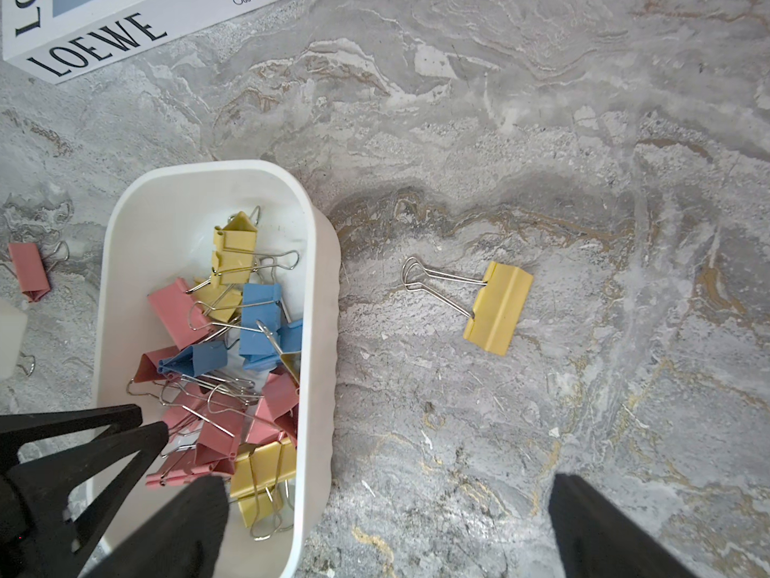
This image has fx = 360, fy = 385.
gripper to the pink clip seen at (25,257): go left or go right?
left

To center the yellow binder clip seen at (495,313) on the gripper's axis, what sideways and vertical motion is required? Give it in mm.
right by 62 mm, down by 22 mm

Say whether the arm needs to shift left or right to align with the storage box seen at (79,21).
left

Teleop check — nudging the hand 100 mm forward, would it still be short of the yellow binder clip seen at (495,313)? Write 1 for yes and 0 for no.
1

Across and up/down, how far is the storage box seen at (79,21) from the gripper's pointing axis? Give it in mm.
left by 273 mm, up by 144 mm

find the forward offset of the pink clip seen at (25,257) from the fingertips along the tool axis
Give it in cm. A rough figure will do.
around 26 cm

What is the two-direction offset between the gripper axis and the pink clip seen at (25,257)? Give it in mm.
left by 359 mm, down by 42 mm

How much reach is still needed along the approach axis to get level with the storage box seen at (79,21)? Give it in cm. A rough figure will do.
around 31 cm

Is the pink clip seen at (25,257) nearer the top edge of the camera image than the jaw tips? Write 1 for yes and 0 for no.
1

